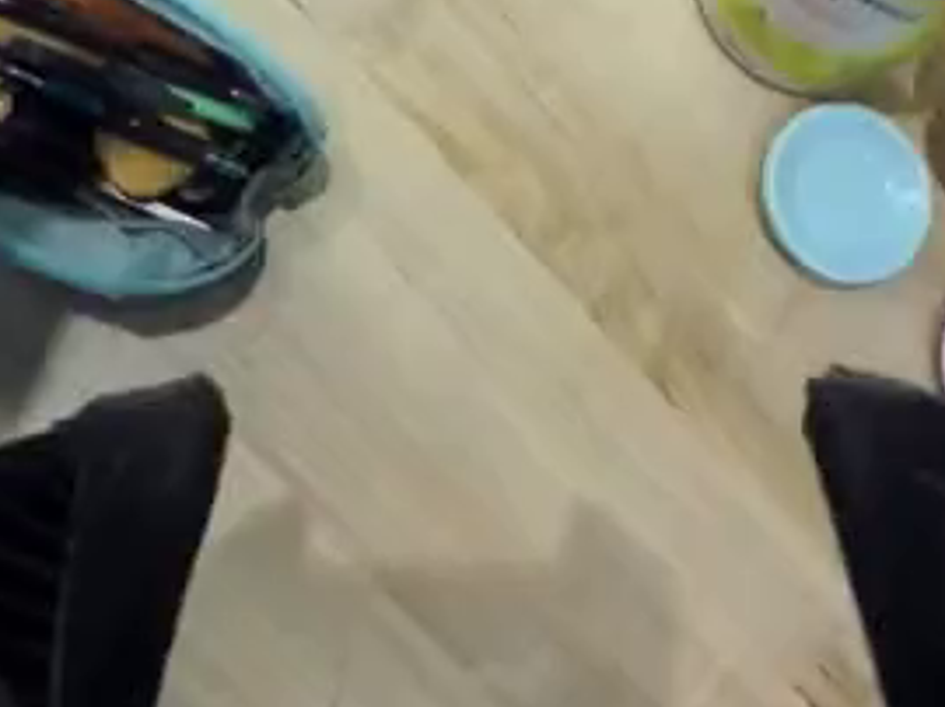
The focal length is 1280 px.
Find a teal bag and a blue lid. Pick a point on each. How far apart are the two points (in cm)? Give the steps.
Teal bag: at (110, 253), depth ≈ 42.4 cm
Blue lid: at (848, 194), depth ≈ 55.6 cm
Offset across the image ≈ 28.1 cm
Depth offset = 55.6 - 42.4 = 13.2 cm
Straight-line distance = sqrt(offset across the image^2 + depth offset^2) = sqrt(28.1^2 + 13.2^2) = 31.0 cm
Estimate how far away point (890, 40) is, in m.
0.49
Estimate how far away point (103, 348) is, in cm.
48.2
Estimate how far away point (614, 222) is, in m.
0.54
